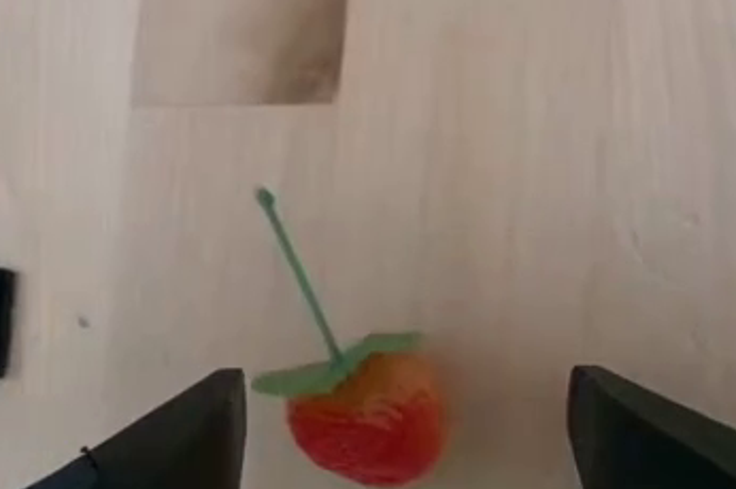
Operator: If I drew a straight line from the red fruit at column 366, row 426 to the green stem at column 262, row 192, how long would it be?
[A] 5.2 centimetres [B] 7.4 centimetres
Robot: A
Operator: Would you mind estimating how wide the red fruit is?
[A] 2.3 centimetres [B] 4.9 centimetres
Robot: A
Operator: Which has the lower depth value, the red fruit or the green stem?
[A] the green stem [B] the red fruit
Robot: B
